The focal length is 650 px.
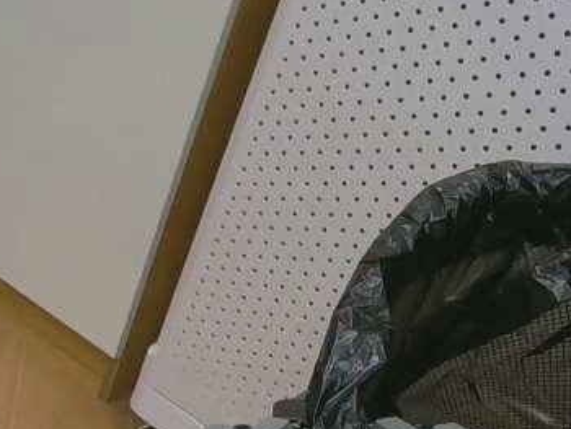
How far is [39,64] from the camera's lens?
81.4 cm

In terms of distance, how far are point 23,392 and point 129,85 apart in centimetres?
39.9

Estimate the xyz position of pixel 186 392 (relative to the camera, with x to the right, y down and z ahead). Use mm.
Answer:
(-113, 205, 726)

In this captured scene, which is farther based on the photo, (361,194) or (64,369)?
(64,369)

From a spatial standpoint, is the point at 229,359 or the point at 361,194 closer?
the point at 361,194

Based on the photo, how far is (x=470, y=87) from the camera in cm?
56.6

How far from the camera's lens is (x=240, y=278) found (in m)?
0.688

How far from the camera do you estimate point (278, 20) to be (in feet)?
2.181

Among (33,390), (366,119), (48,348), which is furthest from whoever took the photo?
(48,348)

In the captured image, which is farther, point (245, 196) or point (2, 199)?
point (2, 199)

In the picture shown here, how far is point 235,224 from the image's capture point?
68.7 centimetres

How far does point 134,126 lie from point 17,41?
213 mm

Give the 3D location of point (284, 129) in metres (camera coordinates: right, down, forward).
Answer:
(-0.001, -0.084, 0.653)

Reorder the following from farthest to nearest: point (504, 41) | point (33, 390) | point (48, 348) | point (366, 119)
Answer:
point (48, 348) → point (33, 390) → point (366, 119) → point (504, 41)

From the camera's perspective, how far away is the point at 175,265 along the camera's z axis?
0.781m

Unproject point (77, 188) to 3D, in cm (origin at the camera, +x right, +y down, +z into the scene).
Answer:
(-25.8, -3.1, 80.2)

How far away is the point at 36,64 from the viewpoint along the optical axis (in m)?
0.815

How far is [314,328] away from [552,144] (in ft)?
0.915

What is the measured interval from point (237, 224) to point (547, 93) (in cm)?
32.6

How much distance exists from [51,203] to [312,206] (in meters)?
0.374

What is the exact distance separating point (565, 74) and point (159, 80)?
0.424 m

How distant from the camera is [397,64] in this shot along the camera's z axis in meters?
0.597

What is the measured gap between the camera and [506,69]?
0.551 metres
